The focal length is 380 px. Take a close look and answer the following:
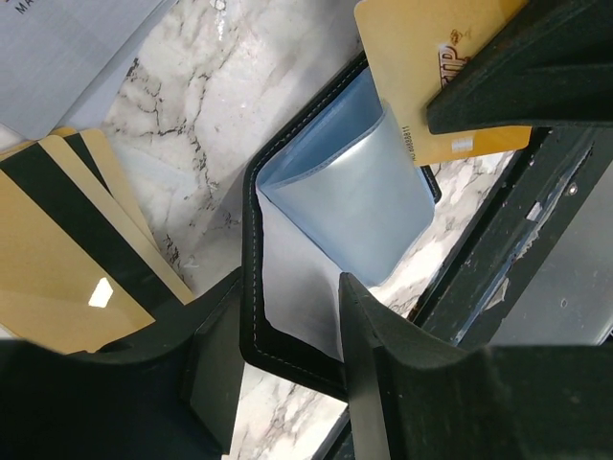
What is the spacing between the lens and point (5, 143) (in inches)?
4.38

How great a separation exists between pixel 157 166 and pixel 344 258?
9.2 cm

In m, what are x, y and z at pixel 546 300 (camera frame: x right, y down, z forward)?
(0.266, 0.074, 0.416)

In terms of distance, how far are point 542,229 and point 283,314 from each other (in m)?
0.305

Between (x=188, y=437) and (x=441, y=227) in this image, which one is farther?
(x=441, y=227)

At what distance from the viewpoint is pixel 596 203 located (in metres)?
0.375

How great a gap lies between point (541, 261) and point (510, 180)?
0.130 m

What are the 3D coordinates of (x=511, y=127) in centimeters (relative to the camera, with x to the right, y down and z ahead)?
(8.0, -4.2, 14.7)

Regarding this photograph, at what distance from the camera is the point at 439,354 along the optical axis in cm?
7.0

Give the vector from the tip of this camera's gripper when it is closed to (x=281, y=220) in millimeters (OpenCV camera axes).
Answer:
(-5, -24, 6)

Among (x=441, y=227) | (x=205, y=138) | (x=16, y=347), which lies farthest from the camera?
(x=441, y=227)

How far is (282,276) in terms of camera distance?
0.131 metres

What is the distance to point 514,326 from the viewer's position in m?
0.398

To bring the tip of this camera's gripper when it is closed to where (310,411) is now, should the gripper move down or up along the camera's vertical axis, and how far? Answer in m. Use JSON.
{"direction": "down", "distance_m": 0.105}

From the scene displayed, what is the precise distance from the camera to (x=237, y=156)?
153 mm

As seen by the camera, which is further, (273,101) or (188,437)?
(273,101)

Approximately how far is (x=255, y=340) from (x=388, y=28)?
0.099m

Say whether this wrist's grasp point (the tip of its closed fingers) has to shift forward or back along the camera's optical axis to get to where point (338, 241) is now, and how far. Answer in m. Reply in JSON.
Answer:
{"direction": "forward", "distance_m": 0.024}

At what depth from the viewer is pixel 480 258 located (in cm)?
30.3

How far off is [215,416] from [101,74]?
0.105m

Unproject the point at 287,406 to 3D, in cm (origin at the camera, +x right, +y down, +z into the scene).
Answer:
(-1.4, 11.2, 24.4)

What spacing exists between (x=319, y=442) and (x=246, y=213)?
0.222m

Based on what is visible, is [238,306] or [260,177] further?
[260,177]

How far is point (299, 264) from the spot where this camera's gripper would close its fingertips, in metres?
0.008

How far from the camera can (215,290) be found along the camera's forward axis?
0.116 metres

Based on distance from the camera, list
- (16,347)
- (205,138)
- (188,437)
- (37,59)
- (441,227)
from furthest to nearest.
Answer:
(441,227) > (205,138) > (37,59) > (188,437) > (16,347)

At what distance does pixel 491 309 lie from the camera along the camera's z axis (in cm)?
34.5
